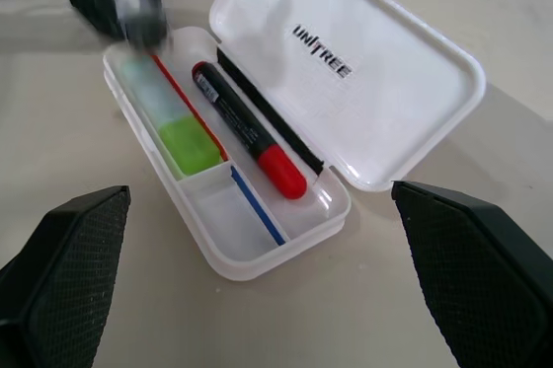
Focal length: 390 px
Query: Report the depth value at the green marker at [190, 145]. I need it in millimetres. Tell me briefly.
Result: 242 millimetres or so.
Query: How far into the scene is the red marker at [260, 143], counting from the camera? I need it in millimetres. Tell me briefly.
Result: Its depth is about 247 millimetres.
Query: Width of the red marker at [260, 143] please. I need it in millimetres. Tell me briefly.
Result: Roughly 17 millimetres.
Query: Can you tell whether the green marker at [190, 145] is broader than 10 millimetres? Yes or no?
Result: Yes
